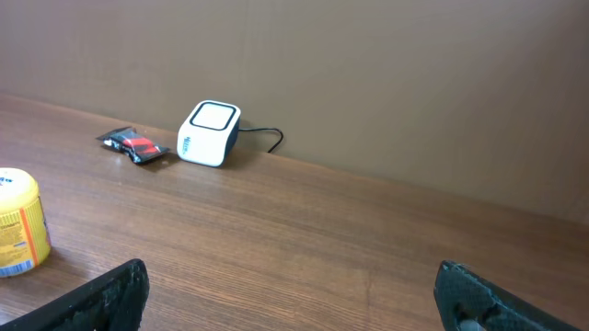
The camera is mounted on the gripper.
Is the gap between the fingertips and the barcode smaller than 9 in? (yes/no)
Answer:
No.
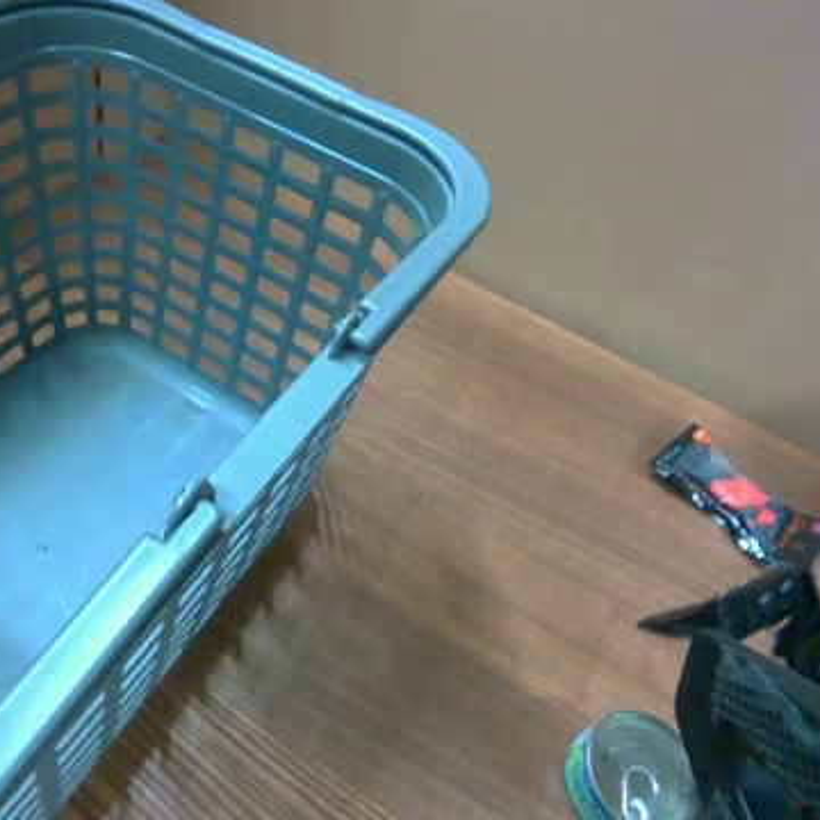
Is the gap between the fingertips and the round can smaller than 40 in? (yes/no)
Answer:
Yes.
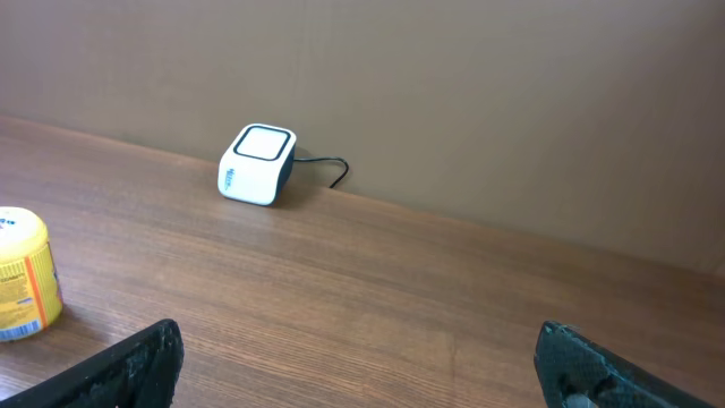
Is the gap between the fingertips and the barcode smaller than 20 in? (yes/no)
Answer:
Yes.
